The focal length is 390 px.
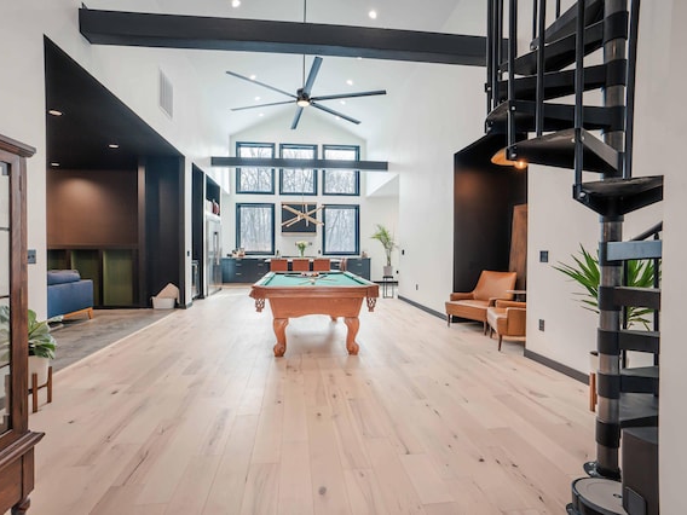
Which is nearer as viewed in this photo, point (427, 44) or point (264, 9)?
point (427, 44)

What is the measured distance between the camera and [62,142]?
5666 millimetres

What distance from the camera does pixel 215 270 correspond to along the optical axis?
31.8 feet

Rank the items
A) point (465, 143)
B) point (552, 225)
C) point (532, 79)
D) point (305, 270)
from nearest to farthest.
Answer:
point (532, 79) → point (552, 225) → point (465, 143) → point (305, 270)

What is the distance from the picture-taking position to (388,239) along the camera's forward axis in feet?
39.1

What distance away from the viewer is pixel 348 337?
4136 millimetres

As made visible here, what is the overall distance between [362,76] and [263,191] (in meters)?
5.08

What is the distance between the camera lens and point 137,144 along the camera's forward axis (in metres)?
6.04

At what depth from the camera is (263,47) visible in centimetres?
411

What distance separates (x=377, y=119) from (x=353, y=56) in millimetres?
6229

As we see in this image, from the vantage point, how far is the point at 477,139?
5036 mm

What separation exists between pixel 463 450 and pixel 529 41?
4.03 m

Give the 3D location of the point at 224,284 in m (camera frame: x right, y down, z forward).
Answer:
(-3.53, 0.80, 11.32)

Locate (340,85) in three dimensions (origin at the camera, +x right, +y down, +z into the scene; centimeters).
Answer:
(-8, -405, 907)

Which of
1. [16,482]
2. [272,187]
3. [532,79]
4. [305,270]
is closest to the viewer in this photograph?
[16,482]

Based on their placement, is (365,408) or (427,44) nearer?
(365,408)

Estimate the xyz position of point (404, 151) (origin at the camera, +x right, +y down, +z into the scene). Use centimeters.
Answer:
(132, -230, 845)

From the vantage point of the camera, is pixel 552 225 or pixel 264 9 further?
pixel 264 9

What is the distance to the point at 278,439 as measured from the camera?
222cm

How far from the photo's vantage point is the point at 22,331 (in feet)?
5.07

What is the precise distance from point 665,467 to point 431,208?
6062 mm

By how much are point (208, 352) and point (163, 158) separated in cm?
458

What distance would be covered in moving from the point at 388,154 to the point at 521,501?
29.0ft
